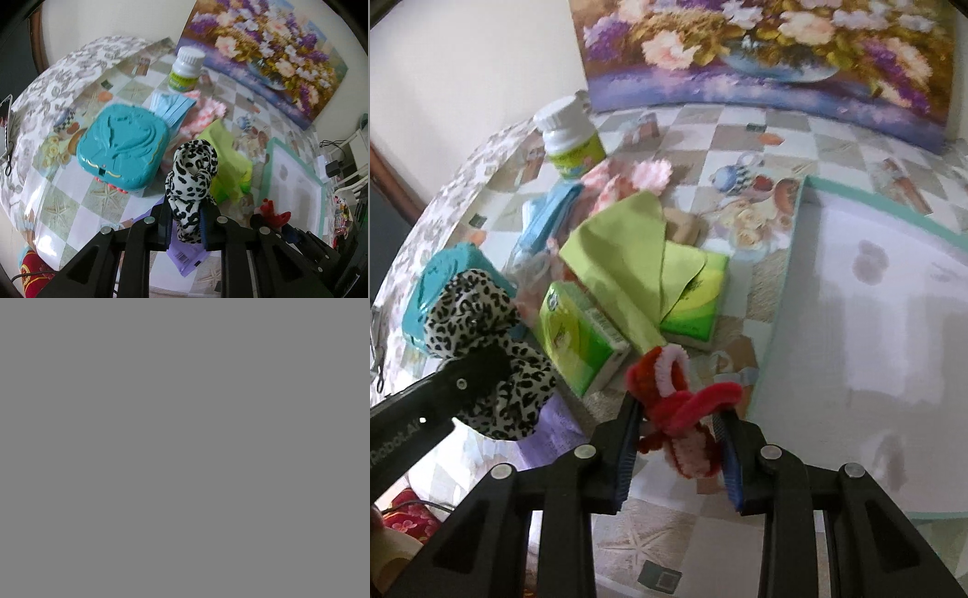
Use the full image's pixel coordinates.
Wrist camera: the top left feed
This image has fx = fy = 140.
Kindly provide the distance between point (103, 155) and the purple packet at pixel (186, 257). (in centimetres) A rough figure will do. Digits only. 15
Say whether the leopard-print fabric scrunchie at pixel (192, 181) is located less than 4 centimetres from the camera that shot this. no
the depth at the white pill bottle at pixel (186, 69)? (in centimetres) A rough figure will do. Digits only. 22
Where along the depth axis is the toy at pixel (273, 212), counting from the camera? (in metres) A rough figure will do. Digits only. 0.13
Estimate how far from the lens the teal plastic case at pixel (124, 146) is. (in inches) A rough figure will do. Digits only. 4
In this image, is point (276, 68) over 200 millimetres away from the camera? yes
